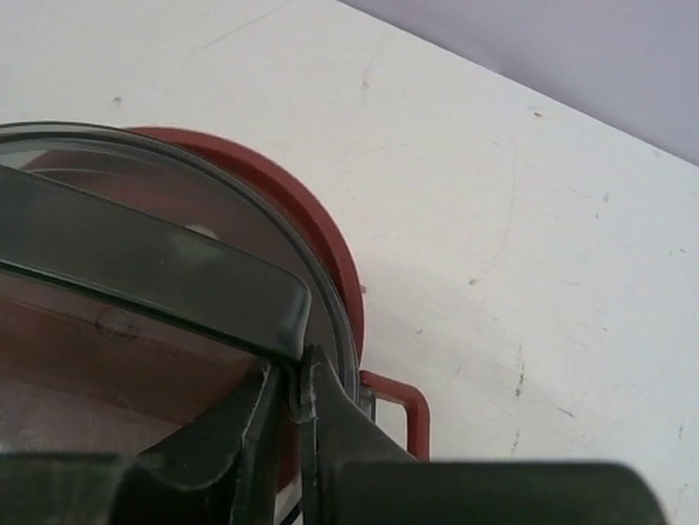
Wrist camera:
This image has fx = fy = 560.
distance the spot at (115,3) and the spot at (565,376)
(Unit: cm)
About 40.5 centimeters, straight-line.

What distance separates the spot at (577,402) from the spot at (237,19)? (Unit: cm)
About 35.7 centimeters.

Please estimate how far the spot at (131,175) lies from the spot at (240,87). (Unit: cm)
24.2 centimeters

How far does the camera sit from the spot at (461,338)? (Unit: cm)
About 34.5 centimeters from the camera.

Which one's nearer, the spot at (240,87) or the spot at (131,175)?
Going with the spot at (131,175).

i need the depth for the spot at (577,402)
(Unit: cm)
About 34.2 centimeters from the camera.

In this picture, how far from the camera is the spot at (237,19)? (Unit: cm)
Depth: 42.1 centimeters.

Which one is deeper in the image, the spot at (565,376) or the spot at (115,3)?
That's the spot at (115,3).

